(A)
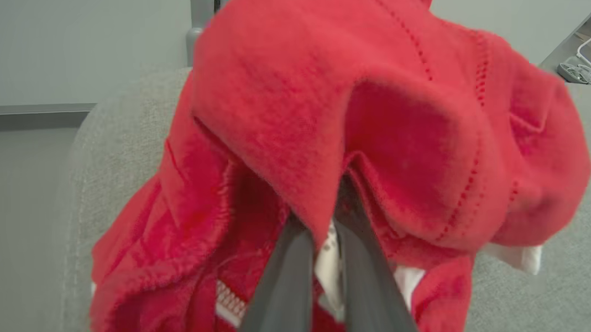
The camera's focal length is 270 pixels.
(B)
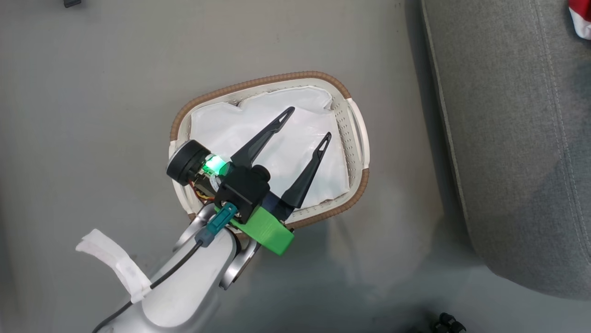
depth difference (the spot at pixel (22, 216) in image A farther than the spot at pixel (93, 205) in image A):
285 millimeters
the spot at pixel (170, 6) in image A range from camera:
427 millimeters
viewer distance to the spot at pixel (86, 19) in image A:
409 millimeters
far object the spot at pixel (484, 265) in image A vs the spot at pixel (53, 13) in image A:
The spot at pixel (53, 13) in image A
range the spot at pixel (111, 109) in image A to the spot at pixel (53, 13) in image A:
314 millimeters
